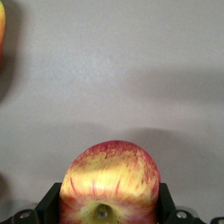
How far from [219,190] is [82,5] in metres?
0.234

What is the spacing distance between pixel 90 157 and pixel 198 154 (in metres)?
0.128

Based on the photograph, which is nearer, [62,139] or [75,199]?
[75,199]

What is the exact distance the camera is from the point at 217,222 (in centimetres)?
10.1

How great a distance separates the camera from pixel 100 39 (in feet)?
0.715

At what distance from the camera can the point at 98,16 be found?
0.706 ft

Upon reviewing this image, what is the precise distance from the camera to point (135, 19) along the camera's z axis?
8.24 inches

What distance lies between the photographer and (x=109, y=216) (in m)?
0.133

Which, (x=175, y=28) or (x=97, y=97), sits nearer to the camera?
(x=175, y=28)

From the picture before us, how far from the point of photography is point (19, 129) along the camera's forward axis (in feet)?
0.819

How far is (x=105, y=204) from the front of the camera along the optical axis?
0.127m

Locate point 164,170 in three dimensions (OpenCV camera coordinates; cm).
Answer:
(5.6, 6.2, 22.6)

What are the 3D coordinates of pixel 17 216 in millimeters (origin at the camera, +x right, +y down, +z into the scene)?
(-49, 54, 113)

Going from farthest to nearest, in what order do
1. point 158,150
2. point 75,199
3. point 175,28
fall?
point 158,150
point 175,28
point 75,199

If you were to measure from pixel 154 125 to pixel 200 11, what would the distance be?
116 mm

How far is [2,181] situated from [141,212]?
0.207 metres

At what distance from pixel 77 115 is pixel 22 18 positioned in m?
0.115

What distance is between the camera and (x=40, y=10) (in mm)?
225

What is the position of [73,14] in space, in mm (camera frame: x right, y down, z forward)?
(-38, -96, 219)

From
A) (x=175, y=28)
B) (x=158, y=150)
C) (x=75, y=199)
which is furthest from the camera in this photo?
(x=158, y=150)

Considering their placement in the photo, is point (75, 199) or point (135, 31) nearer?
point (75, 199)

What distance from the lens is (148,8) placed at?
20.6 centimetres

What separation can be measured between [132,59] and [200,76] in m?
0.069
